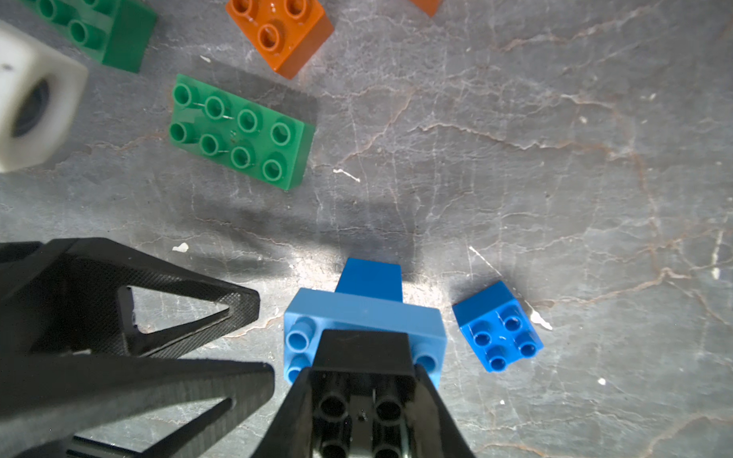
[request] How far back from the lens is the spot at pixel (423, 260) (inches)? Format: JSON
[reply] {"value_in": 6.1}
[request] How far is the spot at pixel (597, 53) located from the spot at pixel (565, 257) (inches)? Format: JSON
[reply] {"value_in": 3.6}
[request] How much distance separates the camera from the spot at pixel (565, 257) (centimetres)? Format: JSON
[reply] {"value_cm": 14.6}
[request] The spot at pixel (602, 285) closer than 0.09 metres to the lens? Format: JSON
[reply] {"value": false}
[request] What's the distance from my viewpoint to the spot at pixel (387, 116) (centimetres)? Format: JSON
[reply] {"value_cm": 13.5}
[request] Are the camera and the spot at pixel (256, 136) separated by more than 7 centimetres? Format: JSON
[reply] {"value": true}
